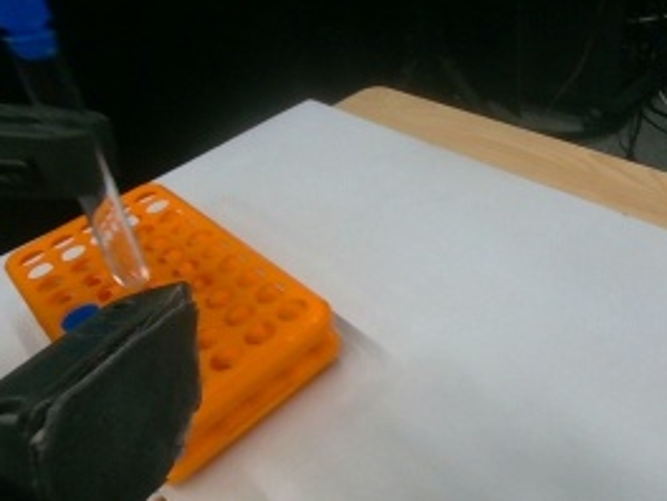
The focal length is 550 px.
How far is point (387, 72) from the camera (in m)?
1.581
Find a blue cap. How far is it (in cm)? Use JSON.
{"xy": [16, 8], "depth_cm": 17.0}
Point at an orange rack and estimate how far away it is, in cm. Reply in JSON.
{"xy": [266, 322], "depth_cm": 30.8}
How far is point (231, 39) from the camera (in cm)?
110.1
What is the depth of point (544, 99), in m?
1.595
